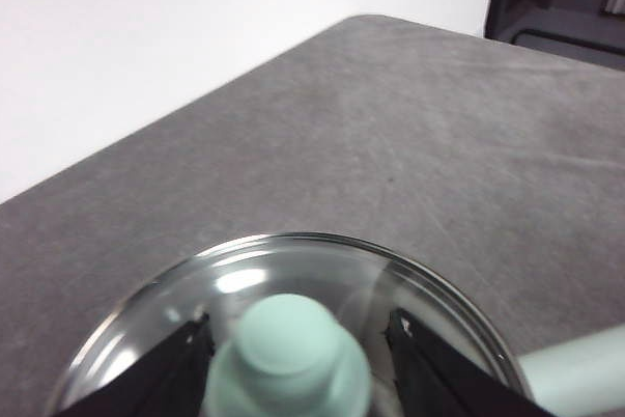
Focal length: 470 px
In the gripper's own frame, the knob at 288,380's up/down displacement from the approach line is 13 millimeters down.
In the left-right direction, the knob at 288,380 is displaced from the claw by 3 millimeters left.
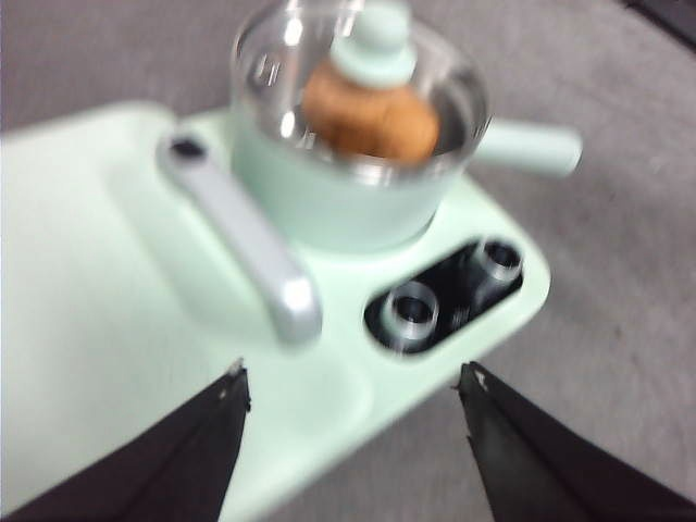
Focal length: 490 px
In the gripper's own frame, the potato at 370,114's up/down displacement from the approach line is 50 millimeters up.
In the left-right direction, the potato at 370,114 is displaced from the claw by 8 millimeters right.
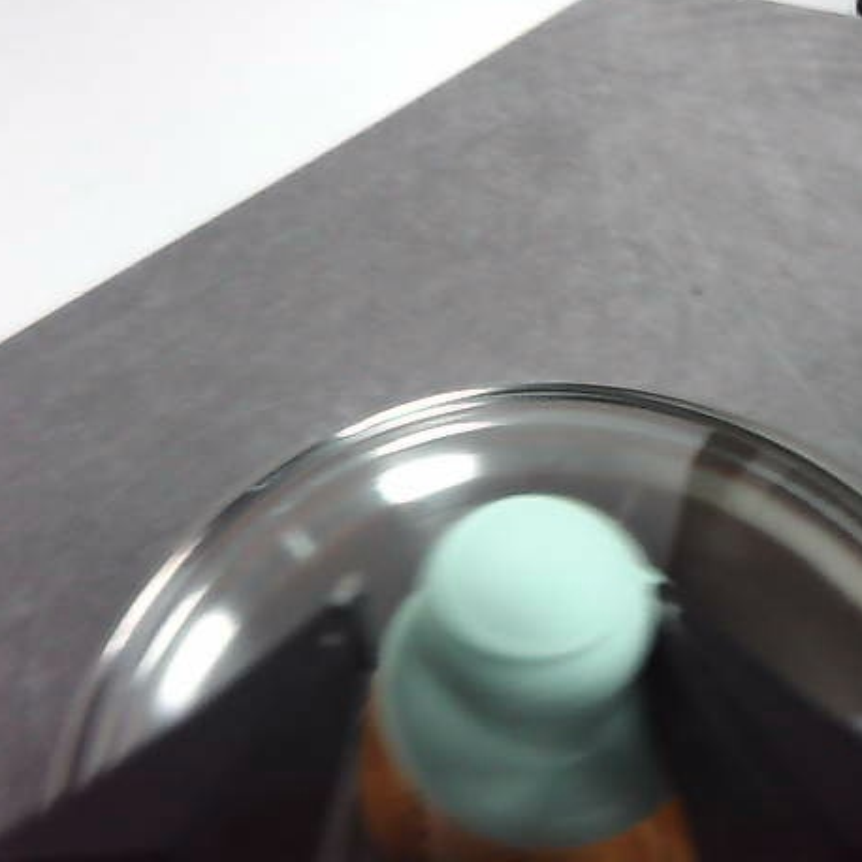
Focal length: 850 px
In the gripper's own frame, the potato at 399,808's up/down displacement from the approach line is 24 millimeters down.
In the left-right direction, the potato at 399,808 is displaced from the claw by 15 millimeters left.
